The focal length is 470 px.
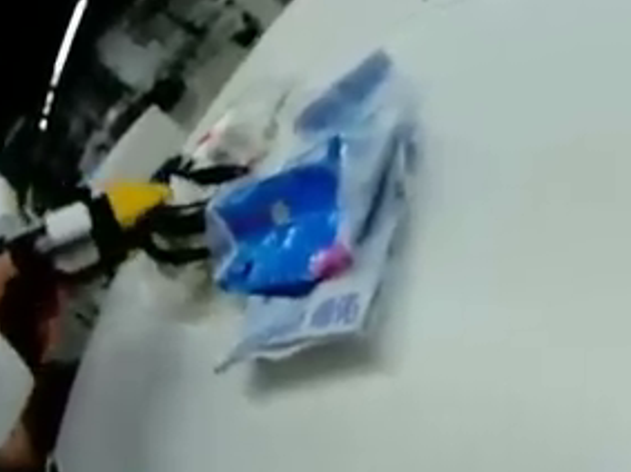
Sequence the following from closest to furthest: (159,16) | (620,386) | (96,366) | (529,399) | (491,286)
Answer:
1. (620,386)
2. (529,399)
3. (491,286)
4. (96,366)
5. (159,16)

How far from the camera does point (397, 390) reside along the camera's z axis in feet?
0.600

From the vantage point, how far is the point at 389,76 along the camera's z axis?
309 mm

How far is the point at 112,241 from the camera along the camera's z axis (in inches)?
13.15

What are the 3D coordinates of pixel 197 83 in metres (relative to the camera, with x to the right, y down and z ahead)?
(-1.338, -1.656, 4.862)

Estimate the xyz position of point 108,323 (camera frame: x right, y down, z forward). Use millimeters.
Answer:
(-299, 112, 617)

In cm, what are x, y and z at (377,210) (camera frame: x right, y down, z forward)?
(3.1, -1.3, 23.7)

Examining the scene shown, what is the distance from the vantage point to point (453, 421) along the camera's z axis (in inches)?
6.13

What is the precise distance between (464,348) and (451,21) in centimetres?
27.8

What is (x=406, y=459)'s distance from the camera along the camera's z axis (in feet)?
0.530

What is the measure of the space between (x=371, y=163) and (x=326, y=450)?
0.141 meters

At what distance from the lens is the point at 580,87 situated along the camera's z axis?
197 millimetres

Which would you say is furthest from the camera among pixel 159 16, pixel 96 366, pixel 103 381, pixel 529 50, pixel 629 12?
pixel 159 16

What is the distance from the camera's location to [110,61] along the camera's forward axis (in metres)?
4.611

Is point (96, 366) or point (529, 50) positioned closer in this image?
point (529, 50)

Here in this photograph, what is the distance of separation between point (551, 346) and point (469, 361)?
33 millimetres

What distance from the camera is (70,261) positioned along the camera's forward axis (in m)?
0.314

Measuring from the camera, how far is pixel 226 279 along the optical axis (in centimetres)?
31.0

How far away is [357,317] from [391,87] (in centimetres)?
17.7

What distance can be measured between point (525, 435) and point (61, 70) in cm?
557.8

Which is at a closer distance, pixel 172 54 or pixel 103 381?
pixel 103 381

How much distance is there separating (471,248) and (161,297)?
36.5cm
